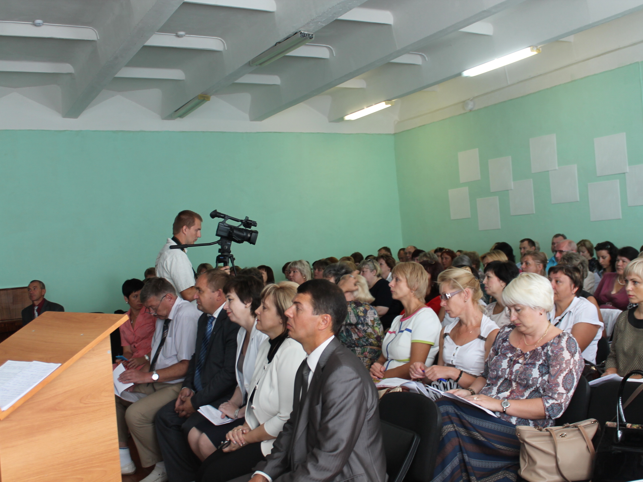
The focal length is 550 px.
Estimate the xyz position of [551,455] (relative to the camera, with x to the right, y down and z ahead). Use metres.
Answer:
(0.87, 0.81, 2.09)

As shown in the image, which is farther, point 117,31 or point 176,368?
point 117,31

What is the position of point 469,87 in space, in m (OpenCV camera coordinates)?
(2.28, -2.36, 8.53)

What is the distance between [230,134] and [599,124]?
5169 millimetres

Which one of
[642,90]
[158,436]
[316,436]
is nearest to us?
[316,436]

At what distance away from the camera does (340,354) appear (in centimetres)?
202

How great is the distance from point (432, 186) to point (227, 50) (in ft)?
14.7

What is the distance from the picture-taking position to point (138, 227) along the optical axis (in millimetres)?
7814

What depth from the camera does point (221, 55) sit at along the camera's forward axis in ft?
21.0

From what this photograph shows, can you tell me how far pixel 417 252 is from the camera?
7.61 meters

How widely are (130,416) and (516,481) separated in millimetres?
2223

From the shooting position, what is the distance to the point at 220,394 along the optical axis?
10.6 feet

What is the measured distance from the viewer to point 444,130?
905 cm

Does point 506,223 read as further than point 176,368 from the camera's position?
Yes

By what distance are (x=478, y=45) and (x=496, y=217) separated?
107 inches

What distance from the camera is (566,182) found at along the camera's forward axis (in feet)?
24.0

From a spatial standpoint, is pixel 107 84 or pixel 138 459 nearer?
pixel 138 459

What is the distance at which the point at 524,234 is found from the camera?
7.86 m

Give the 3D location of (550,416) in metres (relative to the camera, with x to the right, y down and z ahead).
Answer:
(0.97, 0.74, 2.34)

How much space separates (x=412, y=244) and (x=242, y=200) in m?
3.15

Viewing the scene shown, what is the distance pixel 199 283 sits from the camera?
3.40 meters

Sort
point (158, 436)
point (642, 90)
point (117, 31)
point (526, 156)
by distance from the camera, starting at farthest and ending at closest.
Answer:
1. point (526, 156)
2. point (642, 90)
3. point (117, 31)
4. point (158, 436)

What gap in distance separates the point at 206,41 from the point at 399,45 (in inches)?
84.2
